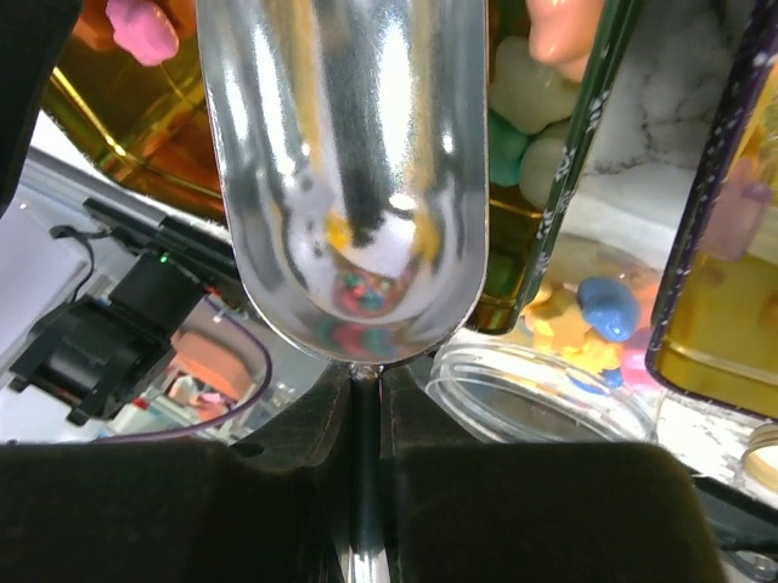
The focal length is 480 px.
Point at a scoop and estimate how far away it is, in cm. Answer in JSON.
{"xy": [347, 103], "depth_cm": 9.8}
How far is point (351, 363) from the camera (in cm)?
11.9
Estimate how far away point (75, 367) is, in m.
0.350
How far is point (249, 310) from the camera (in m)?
0.468
